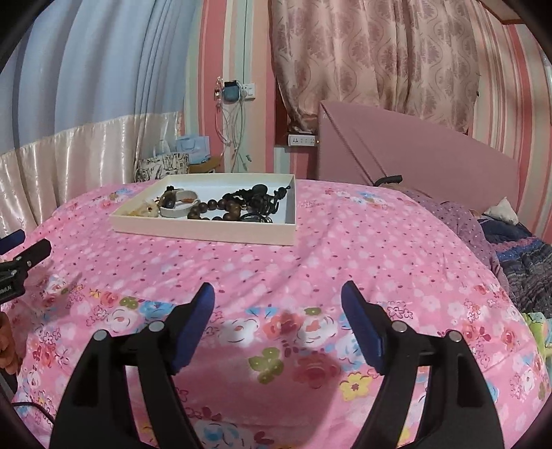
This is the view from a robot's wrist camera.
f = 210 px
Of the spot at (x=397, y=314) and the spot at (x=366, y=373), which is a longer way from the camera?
spot at (x=397, y=314)
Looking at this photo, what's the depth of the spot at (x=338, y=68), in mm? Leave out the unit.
852
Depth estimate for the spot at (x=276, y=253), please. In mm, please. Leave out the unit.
274
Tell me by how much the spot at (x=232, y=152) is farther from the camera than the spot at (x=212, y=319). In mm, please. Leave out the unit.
955
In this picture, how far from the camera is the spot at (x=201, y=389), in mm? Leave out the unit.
113
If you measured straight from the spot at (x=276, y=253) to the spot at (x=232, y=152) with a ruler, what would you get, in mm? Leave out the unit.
1001
